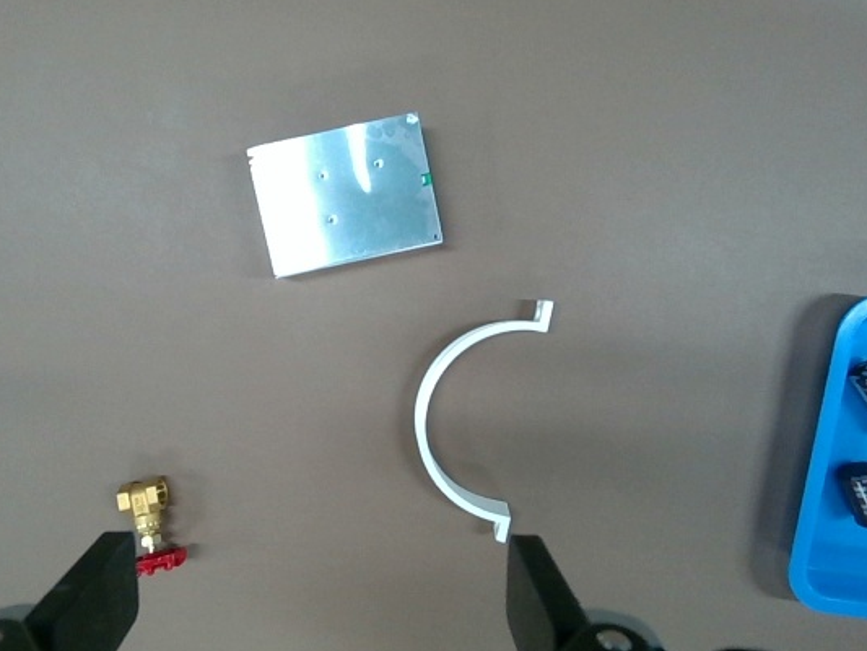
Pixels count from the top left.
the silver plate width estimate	13 centimeters
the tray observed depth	53 centimeters
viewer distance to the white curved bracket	50 centimeters
